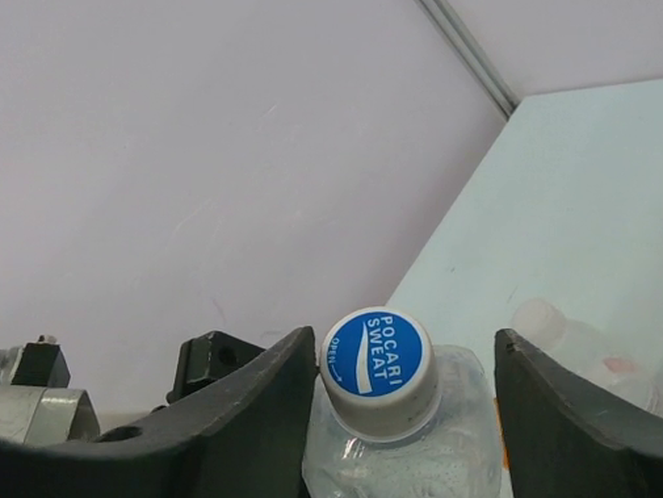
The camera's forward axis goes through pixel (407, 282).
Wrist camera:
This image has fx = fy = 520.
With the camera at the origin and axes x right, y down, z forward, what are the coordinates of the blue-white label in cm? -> (-1.0, 2.0, 14.6)
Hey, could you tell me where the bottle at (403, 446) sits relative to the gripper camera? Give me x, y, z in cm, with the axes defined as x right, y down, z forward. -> (-0.1, 5.4, 16.9)
